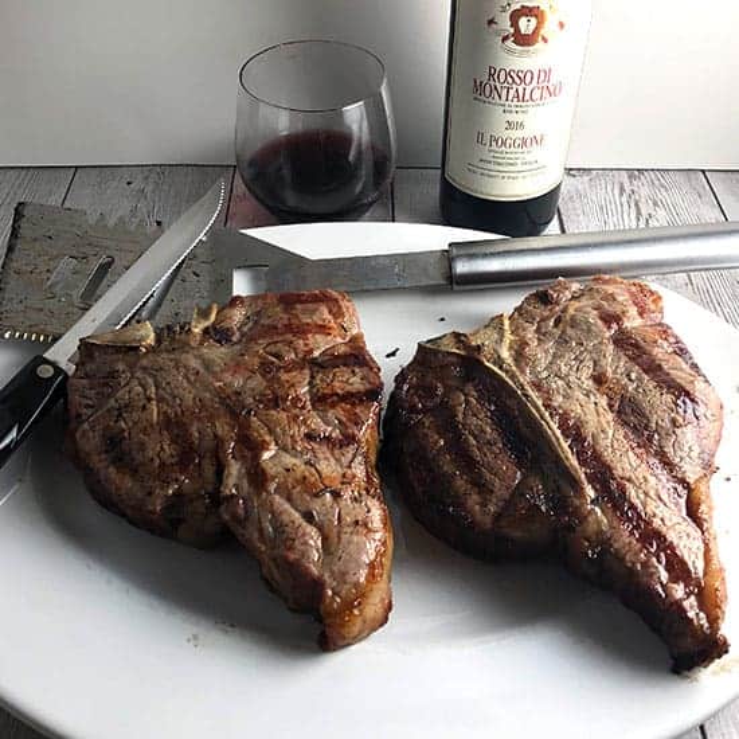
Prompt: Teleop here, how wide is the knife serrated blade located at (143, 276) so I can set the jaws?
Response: 0.7 inches

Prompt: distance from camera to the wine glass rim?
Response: 35.5 inches

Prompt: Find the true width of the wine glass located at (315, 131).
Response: 3.6 inches

